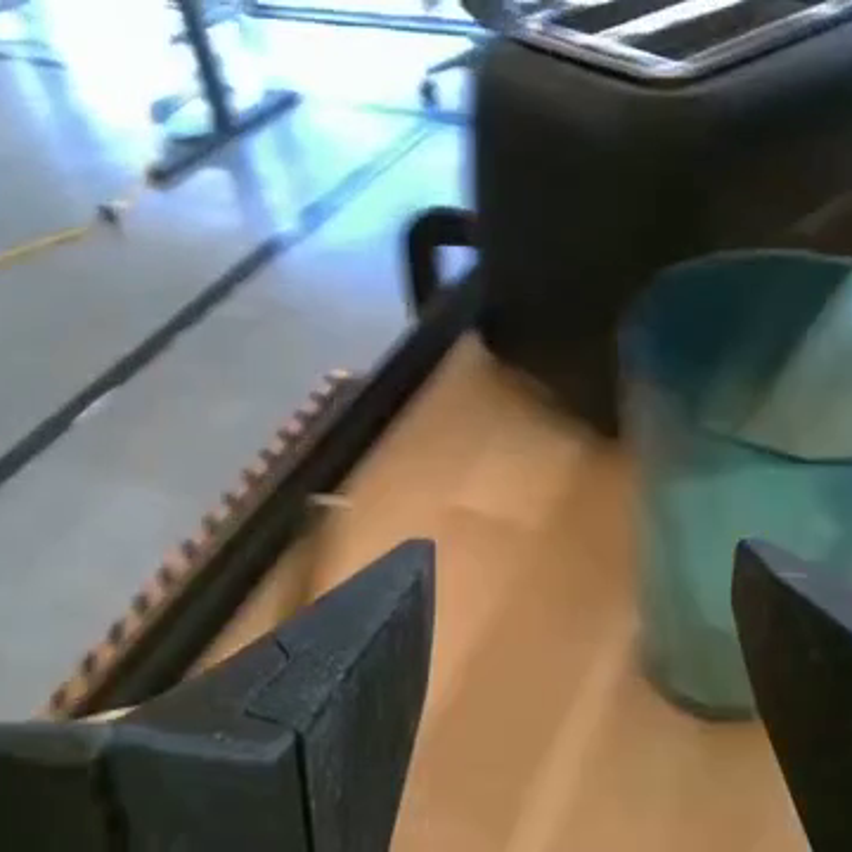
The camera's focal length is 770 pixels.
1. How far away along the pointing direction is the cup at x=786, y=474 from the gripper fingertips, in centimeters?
7.2
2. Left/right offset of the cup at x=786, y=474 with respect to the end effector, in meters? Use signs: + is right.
0.055
